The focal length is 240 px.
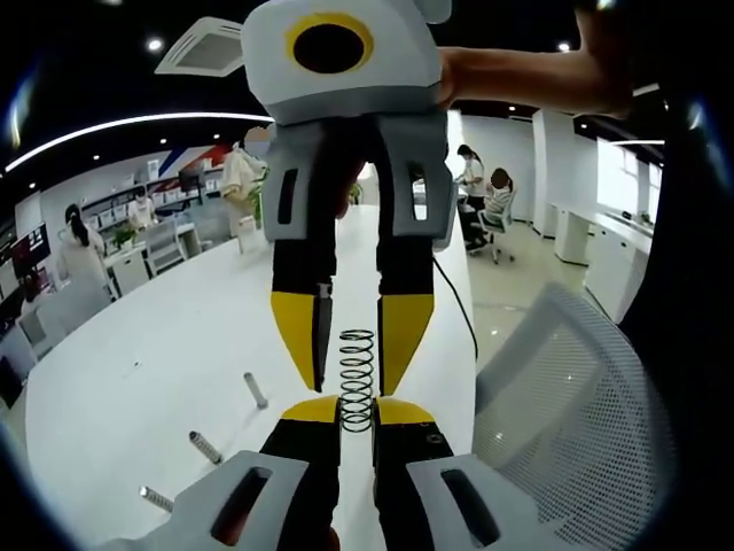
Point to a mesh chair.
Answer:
(562,403)

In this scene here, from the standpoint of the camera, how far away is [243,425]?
244 millimetres

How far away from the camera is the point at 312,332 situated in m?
0.099

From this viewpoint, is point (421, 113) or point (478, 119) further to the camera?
point (478, 119)

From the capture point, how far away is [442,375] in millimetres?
308

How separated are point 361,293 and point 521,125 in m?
6.056

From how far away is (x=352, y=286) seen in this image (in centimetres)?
58.2

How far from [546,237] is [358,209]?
168.56 inches

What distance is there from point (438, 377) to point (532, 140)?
613.6cm

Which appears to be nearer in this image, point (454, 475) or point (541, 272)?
point (454, 475)

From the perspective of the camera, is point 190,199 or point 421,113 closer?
point 421,113

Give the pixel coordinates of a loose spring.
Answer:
[357, 372]

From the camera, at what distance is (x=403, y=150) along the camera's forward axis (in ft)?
0.296

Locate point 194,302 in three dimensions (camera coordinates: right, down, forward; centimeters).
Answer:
(-46.5, 4.4, 56.0)

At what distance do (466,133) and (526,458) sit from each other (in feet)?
19.332

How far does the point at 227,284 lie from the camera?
65.4 centimetres

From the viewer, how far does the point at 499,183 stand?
2465 mm

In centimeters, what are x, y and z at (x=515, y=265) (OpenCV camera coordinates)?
(199.7, -27.1, 268.4)

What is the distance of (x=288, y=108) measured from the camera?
0.267 feet
